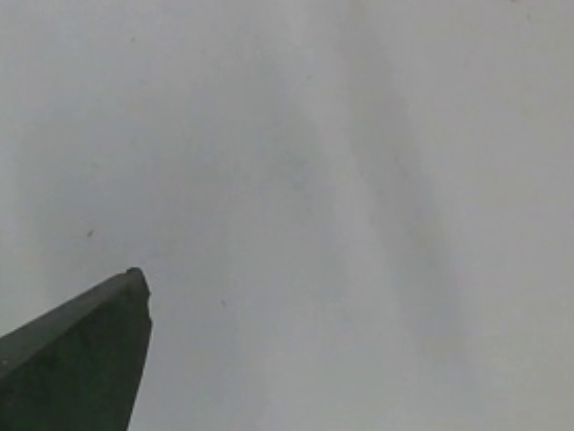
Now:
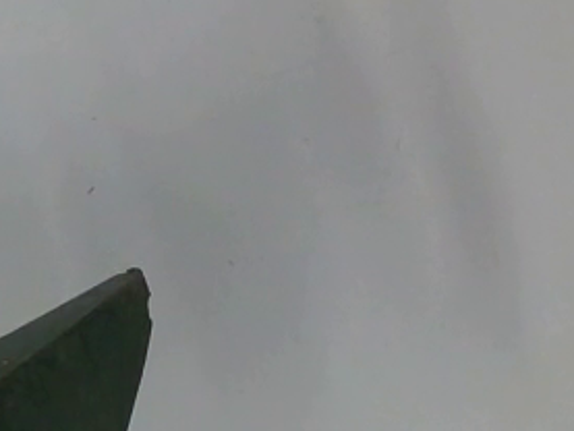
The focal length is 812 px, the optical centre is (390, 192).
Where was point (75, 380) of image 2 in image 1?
on the gripper
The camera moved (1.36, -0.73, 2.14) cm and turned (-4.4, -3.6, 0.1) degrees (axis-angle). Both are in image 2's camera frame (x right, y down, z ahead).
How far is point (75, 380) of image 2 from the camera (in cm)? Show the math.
Match in image 1: it moves with the camera, so can't triangulate
Depth by eye ≈ 11.5 cm
